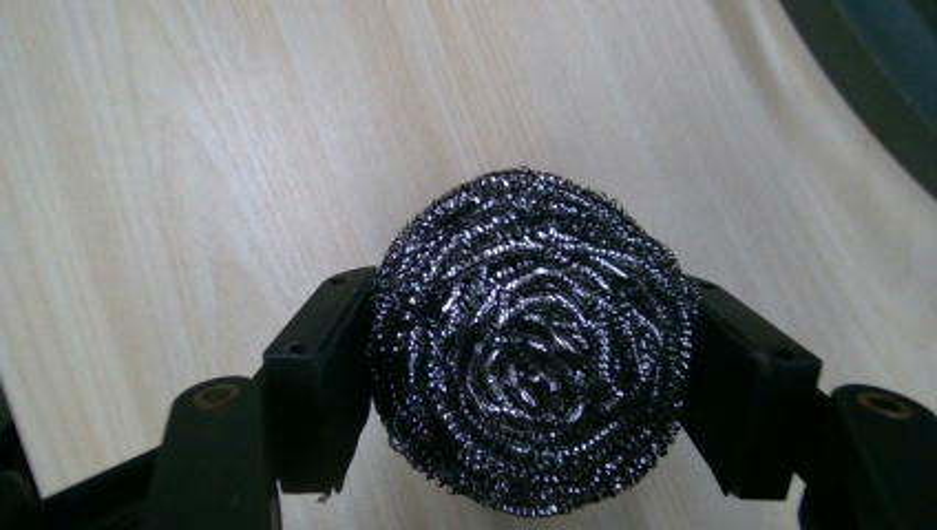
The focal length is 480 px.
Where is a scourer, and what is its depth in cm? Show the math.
Location: (535, 301)
Edge pixels: (375, 312), (687, 374)
Size in pixels = √((687 − 375)² + (374 − 312)²) = 318 px
Actual size ≈ 5.2 cm
Depth = focal length × actual size / size in pixels = 480 × 5.2 / 318 = 7.8 cm
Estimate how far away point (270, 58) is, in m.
0.131
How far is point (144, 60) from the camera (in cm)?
13.1
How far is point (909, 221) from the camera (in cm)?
12.4
